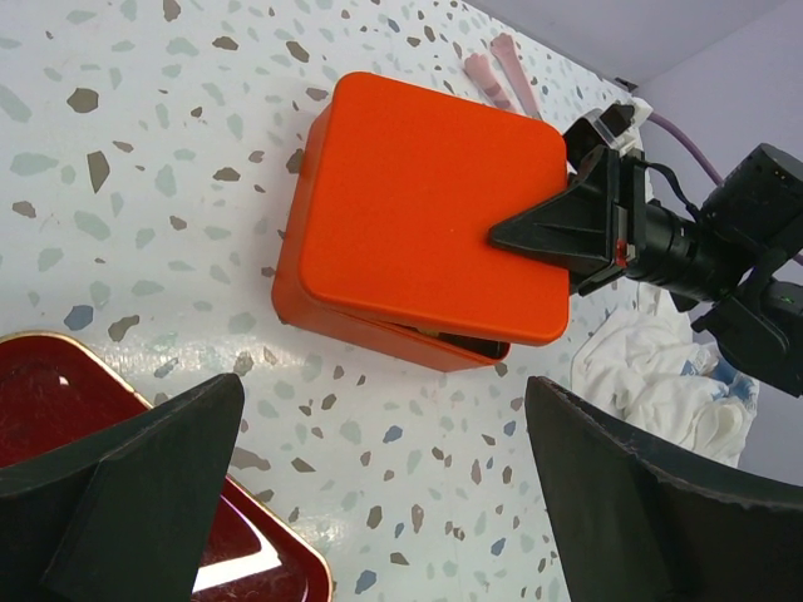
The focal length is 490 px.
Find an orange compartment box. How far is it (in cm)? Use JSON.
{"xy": [389, 269], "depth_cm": 30.6}
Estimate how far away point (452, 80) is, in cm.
52.2
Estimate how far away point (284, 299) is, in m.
0.322
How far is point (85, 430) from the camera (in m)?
0.259
